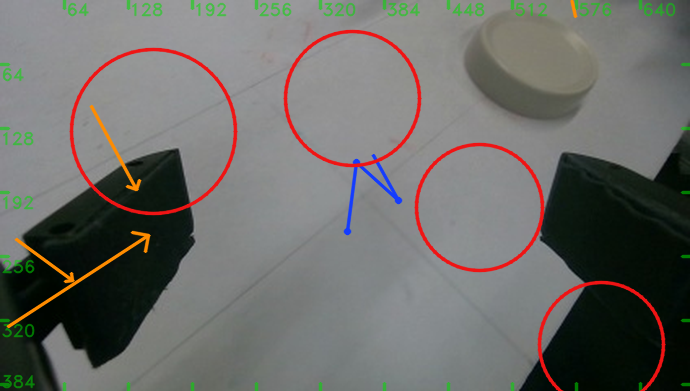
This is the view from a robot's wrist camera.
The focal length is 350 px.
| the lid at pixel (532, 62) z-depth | 22.5 centimeters |
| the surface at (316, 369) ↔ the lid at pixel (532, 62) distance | 22.0 centimeters |
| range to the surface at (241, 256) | 15.5 centimeters |
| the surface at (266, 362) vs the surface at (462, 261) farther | the surface at (462, 261) |
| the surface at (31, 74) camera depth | 18.4 centimeters |
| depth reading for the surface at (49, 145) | 16.6 centimeters |
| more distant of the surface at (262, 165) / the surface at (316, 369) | the surface at (262, 165) |
